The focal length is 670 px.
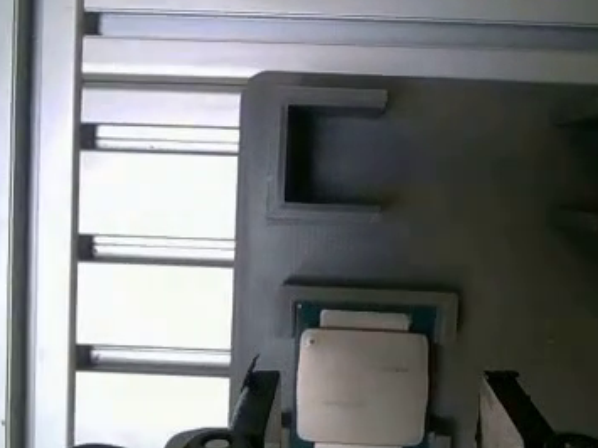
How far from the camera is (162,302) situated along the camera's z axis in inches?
9.48

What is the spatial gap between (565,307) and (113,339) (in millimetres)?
159

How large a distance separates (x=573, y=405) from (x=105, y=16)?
212 millimetres

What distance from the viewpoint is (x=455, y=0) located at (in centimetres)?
22.5

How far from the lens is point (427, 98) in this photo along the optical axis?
8.76 inches

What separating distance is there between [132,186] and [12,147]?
45 millimetres

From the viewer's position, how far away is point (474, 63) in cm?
22.5

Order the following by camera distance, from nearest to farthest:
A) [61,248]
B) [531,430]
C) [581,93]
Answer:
[531,430] → [581,93] → [61,248]

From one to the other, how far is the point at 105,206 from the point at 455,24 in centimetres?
13.9

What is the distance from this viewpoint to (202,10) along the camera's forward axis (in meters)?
0.231

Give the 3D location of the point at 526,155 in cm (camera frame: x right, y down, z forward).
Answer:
(7.7, -2.3, 22.1)

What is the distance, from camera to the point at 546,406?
0.749 feet

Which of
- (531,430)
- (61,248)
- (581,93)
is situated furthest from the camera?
(61,248)

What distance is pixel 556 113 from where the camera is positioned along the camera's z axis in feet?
0.720

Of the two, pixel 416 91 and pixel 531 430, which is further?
pixel 416 91

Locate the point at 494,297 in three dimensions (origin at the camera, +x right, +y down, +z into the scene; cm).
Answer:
(6.7, 2.5, 22.6)

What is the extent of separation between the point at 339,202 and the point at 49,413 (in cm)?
13.0

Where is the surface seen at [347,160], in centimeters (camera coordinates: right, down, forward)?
(1.7, -2.2, 22.5)

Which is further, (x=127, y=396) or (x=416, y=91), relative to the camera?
(x=127, y=396)

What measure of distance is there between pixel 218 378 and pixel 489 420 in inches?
4.79

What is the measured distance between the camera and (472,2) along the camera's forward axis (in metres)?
0.225

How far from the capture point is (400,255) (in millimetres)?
226

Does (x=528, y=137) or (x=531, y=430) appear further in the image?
(x=528, y=137)
